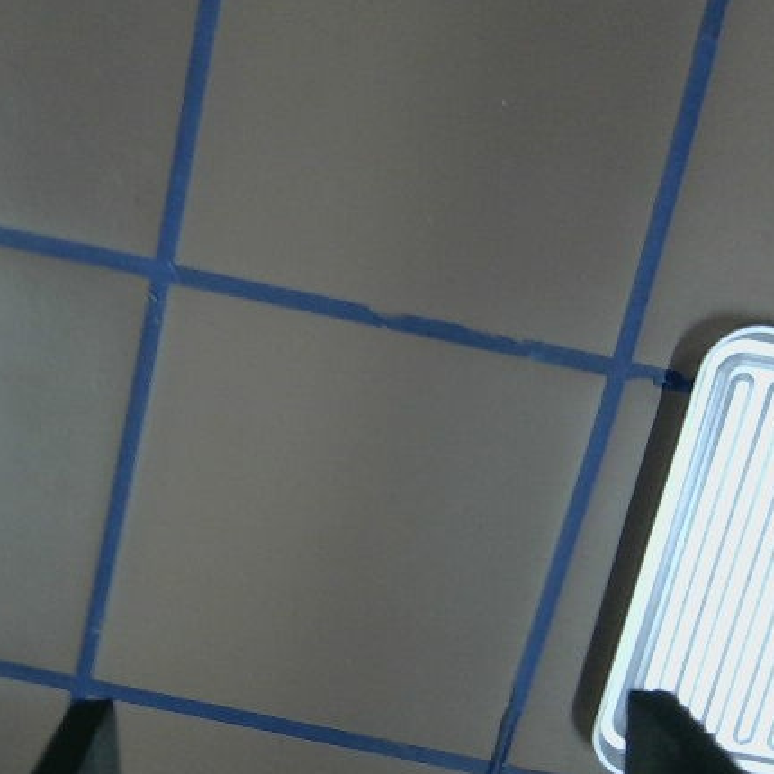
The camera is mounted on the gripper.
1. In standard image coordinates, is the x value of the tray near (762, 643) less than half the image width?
no
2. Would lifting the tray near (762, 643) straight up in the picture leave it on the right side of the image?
yes
